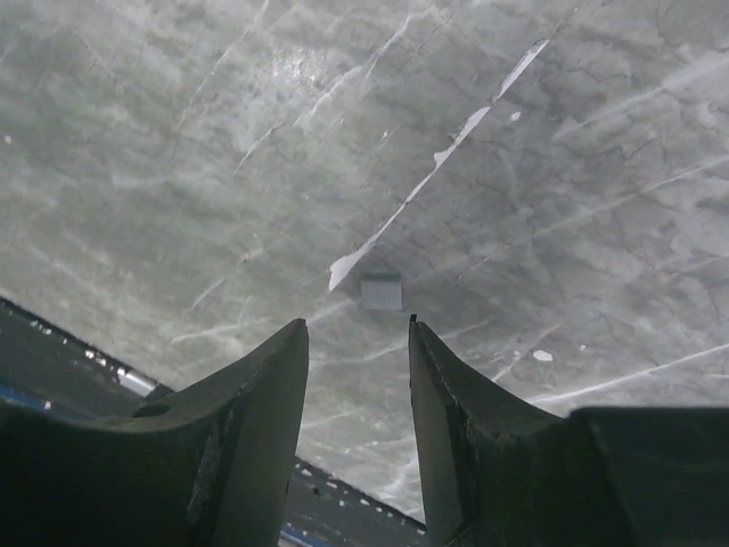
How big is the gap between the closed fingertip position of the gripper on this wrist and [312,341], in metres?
0.048

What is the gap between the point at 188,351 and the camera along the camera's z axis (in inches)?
8.05

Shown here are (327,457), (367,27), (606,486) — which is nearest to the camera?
(606,486)

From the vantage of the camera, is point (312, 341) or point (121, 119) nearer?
point (121, 119)

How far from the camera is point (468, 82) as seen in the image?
12.8cm

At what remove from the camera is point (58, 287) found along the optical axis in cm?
19.3

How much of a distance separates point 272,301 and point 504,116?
0.110 m

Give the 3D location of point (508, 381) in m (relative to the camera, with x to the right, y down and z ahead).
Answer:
(0.058, 0.047, 0.190)

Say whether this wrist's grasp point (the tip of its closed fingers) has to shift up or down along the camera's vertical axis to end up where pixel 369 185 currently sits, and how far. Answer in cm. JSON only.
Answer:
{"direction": "up", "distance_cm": 4.7}

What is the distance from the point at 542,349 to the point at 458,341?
0.033 meters

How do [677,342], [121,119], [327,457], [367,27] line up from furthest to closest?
[327,457]
[677,342]
[121,119]
[367,27]

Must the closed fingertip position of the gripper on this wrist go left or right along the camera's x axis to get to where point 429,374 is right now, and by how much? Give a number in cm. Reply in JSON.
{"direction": "right", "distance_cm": 1.7}

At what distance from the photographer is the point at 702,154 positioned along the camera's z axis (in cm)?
13.1

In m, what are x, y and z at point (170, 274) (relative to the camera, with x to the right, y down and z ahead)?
(-0.082, 0.001, 0.181)

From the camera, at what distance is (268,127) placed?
142mm

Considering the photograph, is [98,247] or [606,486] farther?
[98,247]

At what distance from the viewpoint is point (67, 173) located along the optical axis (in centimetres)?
16.1

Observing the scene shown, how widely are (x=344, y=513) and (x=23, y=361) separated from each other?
0.189 meters

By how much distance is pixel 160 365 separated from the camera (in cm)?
21.2

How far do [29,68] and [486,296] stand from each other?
0.564 feet

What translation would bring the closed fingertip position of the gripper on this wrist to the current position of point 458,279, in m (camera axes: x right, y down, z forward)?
(0.037, -0.015, 0.016)

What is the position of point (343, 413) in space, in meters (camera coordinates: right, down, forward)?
(-0.014, 0.068, 0.214)

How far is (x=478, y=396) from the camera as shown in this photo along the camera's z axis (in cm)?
8.2

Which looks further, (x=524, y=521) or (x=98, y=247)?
(x=98, y=247)

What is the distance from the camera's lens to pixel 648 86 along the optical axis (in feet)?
0.403

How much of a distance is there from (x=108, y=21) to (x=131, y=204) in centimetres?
6.1

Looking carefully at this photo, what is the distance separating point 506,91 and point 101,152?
0.136 meters
